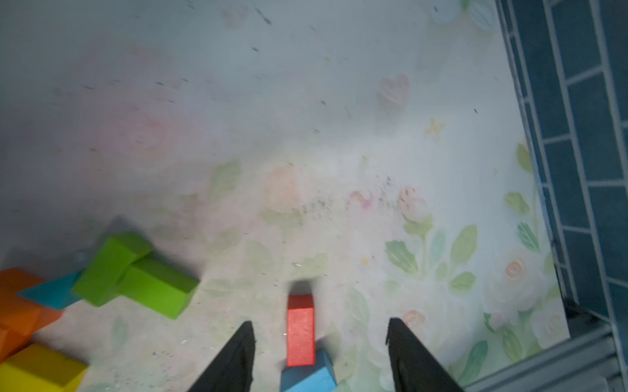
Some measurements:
Q: Operator question: how far should I jog the arm left/right and up/down to center on the teal block at pixel <315, 377> in centimetres? Round it. Answer in a sentence.
A: Depth aside, aligning with the teal block at pixel <315, 377> needs a move of 0 centimeters to the left and 18 centimeters down.
Q: How far to go forward till I'm level with the teal block at pixel <315, 377> in centimetres? Round it. Answer in a sentence.
A: Ignoring sideways offset, the teal block at pixel <315, 377> is ahead of the fingertips along the gripper's pointing direction by 7 centimeters.
